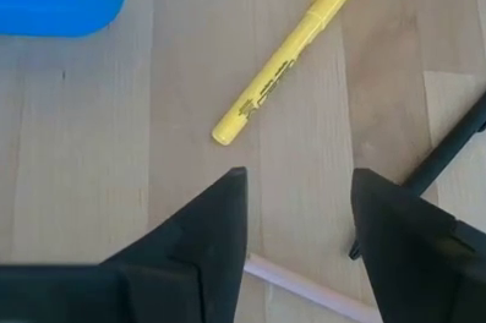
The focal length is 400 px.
- hey, in this photo is the black pen at column 446, row 155 on the left or right side of the thin pencil at column 301, row 285?
- right
- In this wrist-camera shot, is the black pen at column 446, row 155 to the right or the left of the yellow highlighter at column 298, row 39?
- right
